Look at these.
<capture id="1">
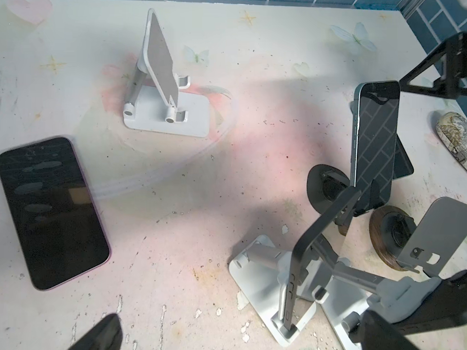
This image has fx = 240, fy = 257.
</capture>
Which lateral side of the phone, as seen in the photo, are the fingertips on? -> right
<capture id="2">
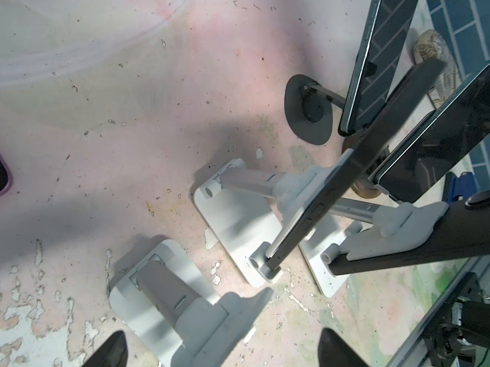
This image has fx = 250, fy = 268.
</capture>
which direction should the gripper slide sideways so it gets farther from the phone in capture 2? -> left
